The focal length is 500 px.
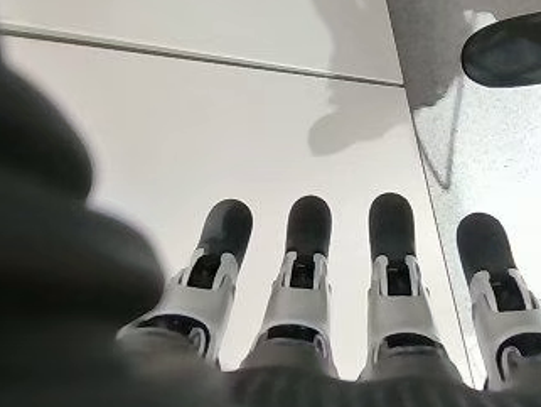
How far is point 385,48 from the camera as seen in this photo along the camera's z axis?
0.41m

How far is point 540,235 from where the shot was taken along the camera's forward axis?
1.582 ft

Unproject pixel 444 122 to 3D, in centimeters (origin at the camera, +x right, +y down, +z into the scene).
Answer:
(18.0, -8.4, 50.7)

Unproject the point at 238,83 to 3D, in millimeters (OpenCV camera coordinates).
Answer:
(-14, -52, 224)

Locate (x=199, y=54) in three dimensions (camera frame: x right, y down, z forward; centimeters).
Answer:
(-2.8, -5.9, 20.5)

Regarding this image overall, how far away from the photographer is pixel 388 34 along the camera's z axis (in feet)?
1.40

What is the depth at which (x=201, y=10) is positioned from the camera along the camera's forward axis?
21.0cm

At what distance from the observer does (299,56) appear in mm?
276

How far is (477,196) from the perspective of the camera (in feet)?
1.65

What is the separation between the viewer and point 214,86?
0.21 m

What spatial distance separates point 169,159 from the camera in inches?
7.00

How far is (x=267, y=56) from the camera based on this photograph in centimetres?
24.7
